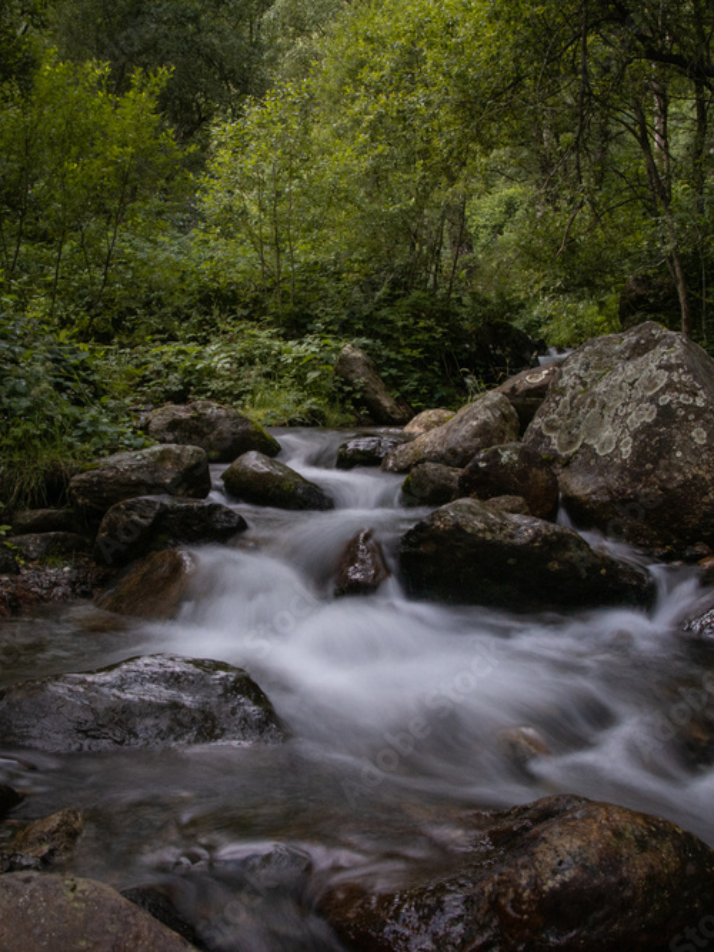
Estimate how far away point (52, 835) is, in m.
2.843
